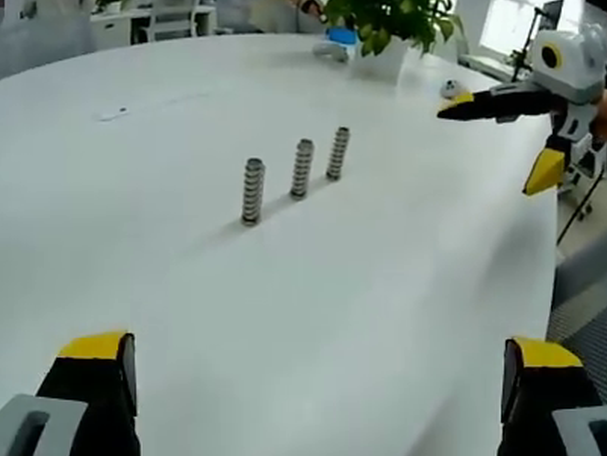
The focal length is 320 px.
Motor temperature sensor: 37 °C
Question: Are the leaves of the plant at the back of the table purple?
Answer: No, they're green.

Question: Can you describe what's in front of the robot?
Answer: Three metal springs stand upright in a row on a white table, with a leafy plant near the far edge. Another robot arm with black and yellow gripper fingers reaches in from the right. The tips of this camera's own gripper show at the bottom corners.

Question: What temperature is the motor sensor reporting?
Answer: The motor sensor is reporting 37 °C.

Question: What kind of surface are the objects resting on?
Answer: They are resting on a smooth white tabletop with a curved edge.

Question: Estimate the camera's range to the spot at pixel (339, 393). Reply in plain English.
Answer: The z-distance from the camera to the spot at pixel (339, 393) is 17 centimetres.

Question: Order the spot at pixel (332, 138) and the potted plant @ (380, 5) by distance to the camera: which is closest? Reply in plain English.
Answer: Of the spot at pixel (332, 138) and the potted plant @ (380, 5), the shallower in depth is the spot at pixel (332, 138).

